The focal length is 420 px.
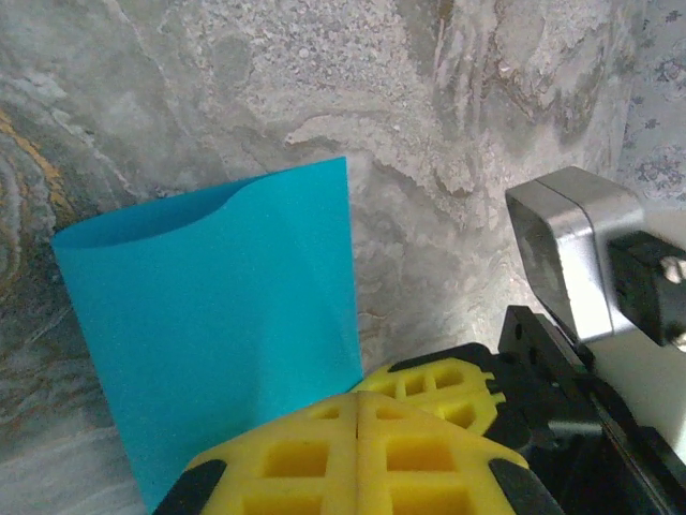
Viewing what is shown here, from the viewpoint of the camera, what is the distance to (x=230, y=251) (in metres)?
0.11

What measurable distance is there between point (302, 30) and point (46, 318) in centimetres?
9.2

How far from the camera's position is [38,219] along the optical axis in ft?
0.25

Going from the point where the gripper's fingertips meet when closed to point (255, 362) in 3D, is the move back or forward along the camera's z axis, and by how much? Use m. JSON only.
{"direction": "forward", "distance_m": 0.026}

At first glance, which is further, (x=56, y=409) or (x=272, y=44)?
(x=272, y=44)

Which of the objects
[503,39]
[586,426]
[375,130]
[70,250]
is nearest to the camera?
[70,250]

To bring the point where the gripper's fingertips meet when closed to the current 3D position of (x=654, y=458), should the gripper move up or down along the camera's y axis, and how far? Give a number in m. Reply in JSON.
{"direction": "down", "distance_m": 0.018}

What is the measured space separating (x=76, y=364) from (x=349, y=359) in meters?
0.09

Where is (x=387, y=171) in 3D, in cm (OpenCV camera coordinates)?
(1.4, -3.2, 15.3)

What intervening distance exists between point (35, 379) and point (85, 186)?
0.04m

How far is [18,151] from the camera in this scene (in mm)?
73

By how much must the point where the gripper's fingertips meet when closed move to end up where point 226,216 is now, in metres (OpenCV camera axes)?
(-0.031, -0.045, 0.010)

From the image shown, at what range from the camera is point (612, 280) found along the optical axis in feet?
0.35

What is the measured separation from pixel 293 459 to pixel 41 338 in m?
0.06

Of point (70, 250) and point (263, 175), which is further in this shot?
point (263, 175)

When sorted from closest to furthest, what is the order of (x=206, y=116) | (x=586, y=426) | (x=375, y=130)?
(x=206, y=116) < (x=586, y=426) < (x=375, y=130)

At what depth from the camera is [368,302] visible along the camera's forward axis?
16.0 cm

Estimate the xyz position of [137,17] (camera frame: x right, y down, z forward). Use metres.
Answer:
(-0.042, -0.048, 0.083)

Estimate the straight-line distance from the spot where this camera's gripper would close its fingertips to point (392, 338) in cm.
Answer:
8.8

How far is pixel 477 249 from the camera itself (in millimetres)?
225

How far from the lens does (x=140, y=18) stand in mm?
83

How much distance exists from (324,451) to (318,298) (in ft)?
0.23

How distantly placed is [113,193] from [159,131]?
1.7cm

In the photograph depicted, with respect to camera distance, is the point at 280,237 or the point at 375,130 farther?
the point at 375,130

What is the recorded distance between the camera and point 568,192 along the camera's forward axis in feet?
0.38

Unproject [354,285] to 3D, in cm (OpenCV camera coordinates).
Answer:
(0.2, 1.0, 15.1)

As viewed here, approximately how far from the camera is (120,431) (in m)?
0.10
